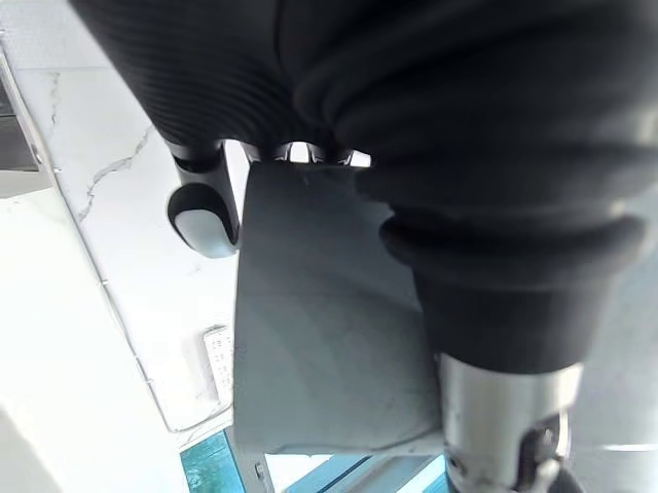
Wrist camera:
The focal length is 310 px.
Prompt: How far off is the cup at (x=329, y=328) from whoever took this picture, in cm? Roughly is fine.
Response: It's roughly 8 centimeters from the lens.

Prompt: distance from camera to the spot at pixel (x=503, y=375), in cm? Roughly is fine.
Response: Approximately 6 centimeters.

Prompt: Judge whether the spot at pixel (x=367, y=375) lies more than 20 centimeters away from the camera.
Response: no

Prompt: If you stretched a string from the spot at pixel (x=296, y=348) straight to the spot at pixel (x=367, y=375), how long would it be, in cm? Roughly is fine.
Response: About 2 centimeters.

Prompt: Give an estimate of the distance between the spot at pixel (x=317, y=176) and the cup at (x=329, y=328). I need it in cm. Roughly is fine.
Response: Around 4 centimeters, point to point.

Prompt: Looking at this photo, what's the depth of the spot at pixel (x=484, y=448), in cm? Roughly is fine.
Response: About 7 centimeters.

